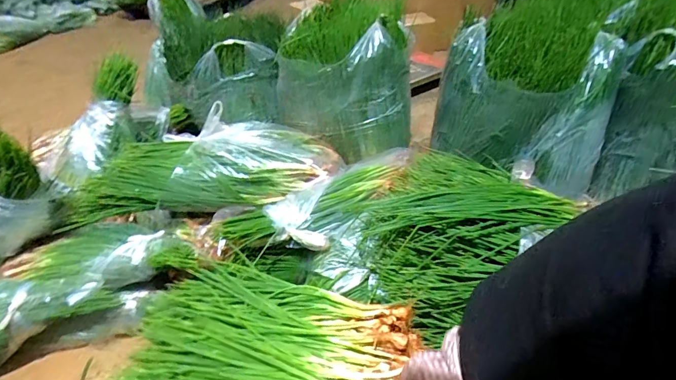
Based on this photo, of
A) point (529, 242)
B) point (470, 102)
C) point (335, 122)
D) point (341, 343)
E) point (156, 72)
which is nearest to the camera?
point (341, 343)

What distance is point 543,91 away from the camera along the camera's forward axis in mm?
869

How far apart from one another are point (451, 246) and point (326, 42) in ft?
2.134

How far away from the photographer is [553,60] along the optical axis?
33.21 inches

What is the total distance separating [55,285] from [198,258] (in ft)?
1.047

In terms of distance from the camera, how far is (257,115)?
1399 millimetres

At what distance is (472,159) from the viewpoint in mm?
1022

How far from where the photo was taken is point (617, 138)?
0.930 meters

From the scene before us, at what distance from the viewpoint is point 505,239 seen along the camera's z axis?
0.763 meters

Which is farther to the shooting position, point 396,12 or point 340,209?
point 396,12

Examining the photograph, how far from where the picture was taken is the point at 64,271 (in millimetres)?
891

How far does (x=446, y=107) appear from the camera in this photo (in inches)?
43.03

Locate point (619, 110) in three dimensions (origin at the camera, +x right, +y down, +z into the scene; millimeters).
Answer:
(653, -183, 901)

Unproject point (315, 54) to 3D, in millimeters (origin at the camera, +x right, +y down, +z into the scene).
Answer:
(-61, -376, 1085)

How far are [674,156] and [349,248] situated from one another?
2.545 ft

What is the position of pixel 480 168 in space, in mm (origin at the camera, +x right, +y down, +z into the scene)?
(354, -54, 962)

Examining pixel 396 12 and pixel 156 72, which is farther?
pixel 156 72

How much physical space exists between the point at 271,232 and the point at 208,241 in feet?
0.866

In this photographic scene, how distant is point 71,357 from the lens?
933 millimetres

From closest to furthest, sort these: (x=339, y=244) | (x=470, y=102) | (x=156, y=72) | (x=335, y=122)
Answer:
(x=339, y=244)
(x=470, y=102)
(x=335, y=122)
(x=156, y=72)

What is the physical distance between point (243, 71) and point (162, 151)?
0.459 meters

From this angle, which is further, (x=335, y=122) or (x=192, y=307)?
(x=335, y=122)

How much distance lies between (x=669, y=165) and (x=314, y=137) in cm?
89.4
